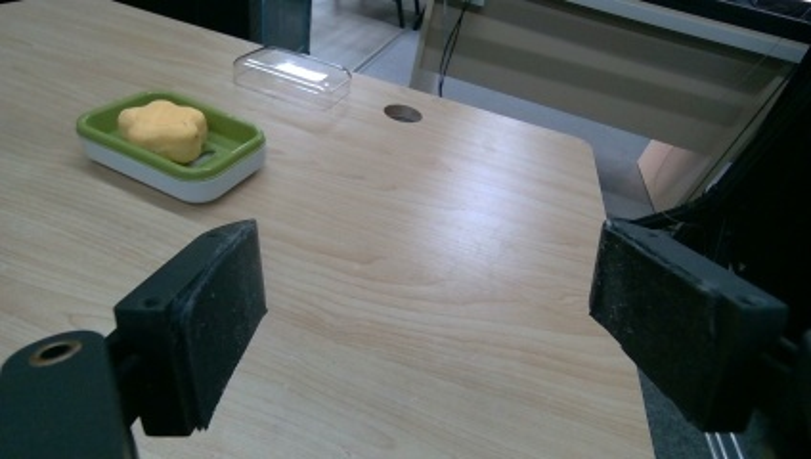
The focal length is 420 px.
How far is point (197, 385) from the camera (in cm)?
6.8
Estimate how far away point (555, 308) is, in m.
0.311
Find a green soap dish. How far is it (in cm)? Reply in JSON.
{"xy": [197, 180], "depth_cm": 31.2}
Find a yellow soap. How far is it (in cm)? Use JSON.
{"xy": [165, 127], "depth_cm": 32.8}
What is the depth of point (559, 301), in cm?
31.8
